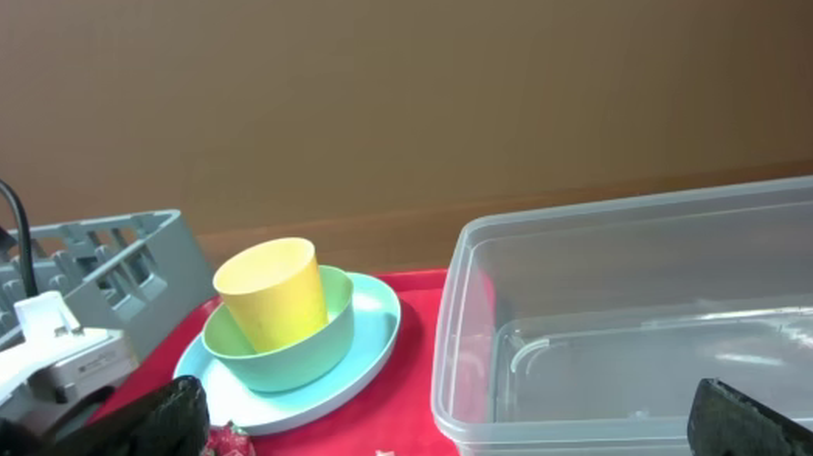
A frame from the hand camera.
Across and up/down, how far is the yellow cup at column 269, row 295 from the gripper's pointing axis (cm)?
12.4 centimetres to the left / 12.0 centimetres down.
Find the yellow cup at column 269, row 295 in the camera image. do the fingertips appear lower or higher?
Lower.
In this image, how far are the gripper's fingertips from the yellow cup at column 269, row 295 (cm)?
27.7 centimetres.
